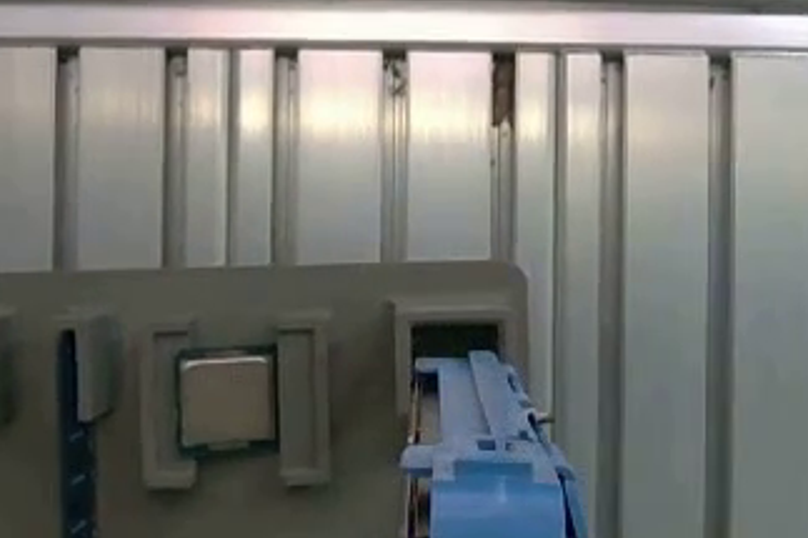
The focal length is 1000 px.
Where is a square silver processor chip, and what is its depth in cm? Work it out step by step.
Pixel: (231, 384)
Edge pixels: (227, 351), (227, 449)
Span in the image = 449 - 351 = 98 px
True span ≈ 3.4 cm
Distance from the camera = focal length · true span / span in the image = 1000 · 3.4 / 98 = 34.7 cm
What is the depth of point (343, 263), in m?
0.355
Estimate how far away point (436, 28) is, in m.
0.366
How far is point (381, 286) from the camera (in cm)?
35.5
